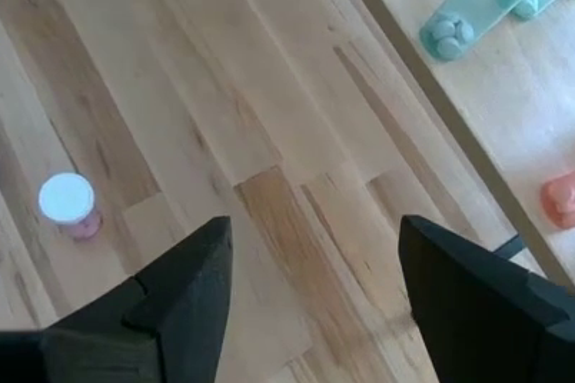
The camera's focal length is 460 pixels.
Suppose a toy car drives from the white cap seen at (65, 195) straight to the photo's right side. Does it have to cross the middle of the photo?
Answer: Yes.
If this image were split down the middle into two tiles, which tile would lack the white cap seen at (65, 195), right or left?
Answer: Right.
